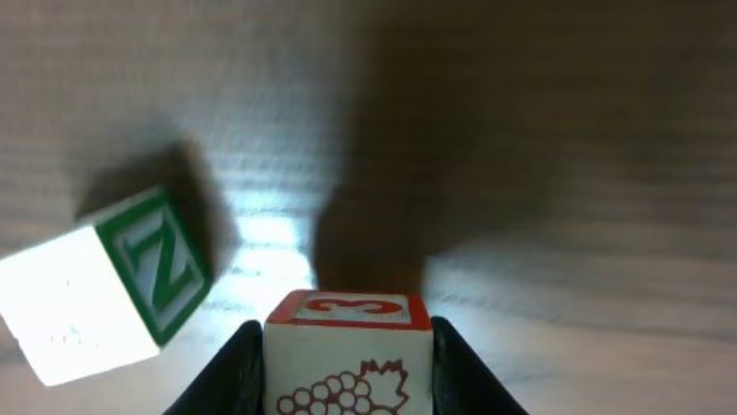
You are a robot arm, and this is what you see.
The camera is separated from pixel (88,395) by 14 cm.
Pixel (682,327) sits 12 cm from the camera.
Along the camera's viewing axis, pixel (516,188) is 11 cm out.
